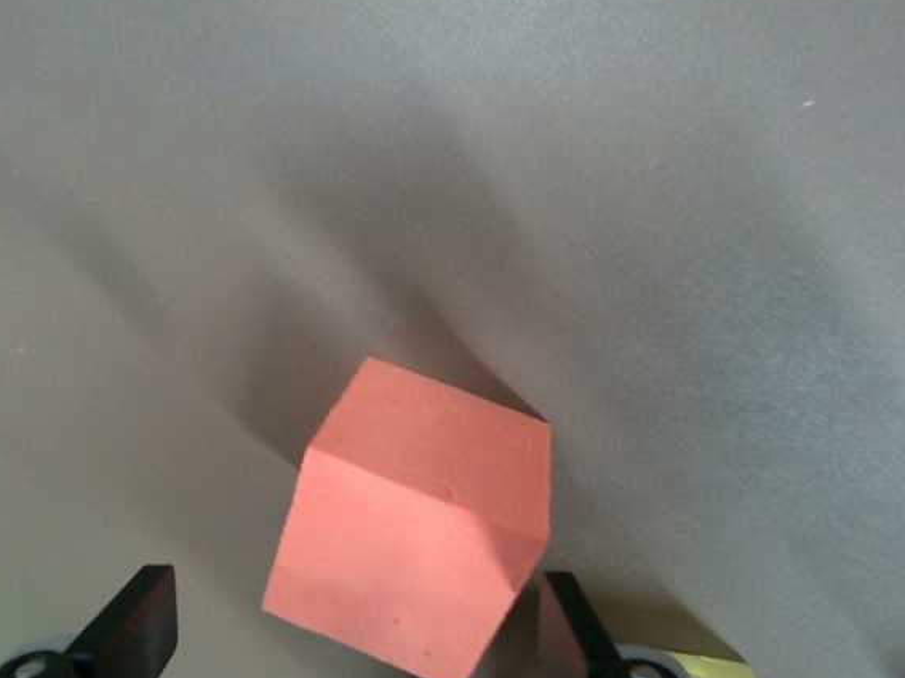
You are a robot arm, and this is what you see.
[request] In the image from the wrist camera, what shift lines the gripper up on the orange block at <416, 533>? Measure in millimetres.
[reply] 15 right; 22 up
